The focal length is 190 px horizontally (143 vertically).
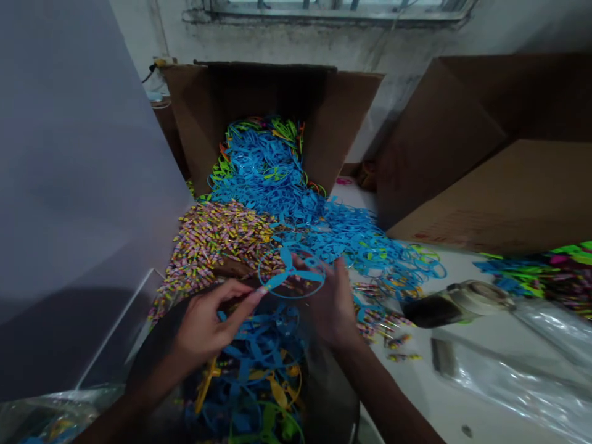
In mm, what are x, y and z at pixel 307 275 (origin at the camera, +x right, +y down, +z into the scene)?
(14, 101, 285)

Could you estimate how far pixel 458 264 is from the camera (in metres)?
0.742

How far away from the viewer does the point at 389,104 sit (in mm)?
917

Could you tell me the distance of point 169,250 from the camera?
18.56 inches

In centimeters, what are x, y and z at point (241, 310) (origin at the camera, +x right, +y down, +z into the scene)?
(-6.5, 13.9, 22.2)

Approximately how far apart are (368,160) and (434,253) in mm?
660

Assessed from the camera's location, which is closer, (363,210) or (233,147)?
(233,147)

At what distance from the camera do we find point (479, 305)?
1.327ft

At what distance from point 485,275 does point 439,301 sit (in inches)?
14.44

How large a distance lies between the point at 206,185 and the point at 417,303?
2.553 feet

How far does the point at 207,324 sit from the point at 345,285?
0.584 feet

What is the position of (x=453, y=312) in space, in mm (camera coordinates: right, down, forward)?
(304, 240, 463)

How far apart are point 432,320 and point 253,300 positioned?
45.4 cm

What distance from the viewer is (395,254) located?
67.8 cm

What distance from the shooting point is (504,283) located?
70.1 centimetres

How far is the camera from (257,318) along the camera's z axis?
0.377 meters

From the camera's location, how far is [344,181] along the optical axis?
1.121 meters

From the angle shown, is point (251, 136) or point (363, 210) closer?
point (251, 136)

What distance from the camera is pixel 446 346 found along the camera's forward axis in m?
0.475

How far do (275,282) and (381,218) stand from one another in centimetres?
69.2

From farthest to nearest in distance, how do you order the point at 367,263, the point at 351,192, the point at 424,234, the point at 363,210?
the point at 351,192 → the point at 363,210 → the point at 424,234 → the point at 367,263

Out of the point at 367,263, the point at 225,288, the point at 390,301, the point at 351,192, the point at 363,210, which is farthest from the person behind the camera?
the point at 351,192
